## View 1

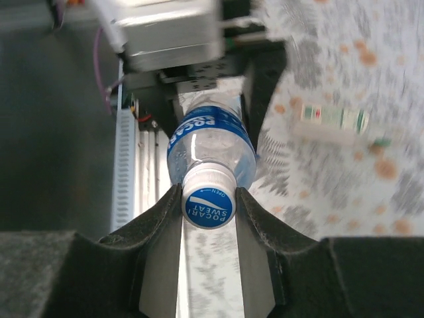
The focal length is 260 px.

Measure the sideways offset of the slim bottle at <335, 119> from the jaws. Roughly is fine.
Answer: right: 21cm
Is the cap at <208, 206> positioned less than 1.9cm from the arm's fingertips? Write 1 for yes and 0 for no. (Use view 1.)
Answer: 0
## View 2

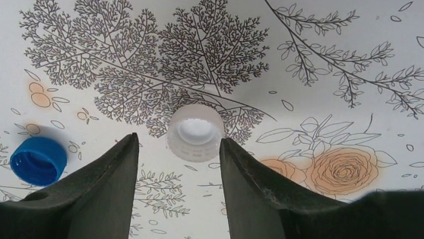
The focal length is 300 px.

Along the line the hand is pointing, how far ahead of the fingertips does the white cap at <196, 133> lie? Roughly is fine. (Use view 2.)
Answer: 1cm
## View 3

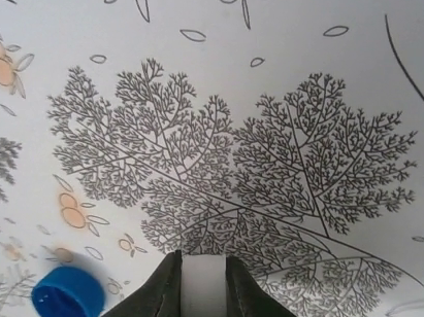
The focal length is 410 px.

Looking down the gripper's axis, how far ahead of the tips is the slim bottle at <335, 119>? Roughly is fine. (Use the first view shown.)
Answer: 27cm
